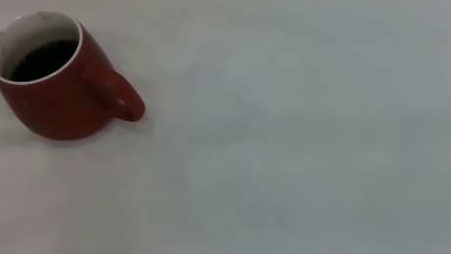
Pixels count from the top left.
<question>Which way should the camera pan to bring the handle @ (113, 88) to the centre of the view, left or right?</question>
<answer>left</answer>
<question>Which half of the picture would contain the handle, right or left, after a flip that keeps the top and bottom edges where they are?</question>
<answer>right</answer>
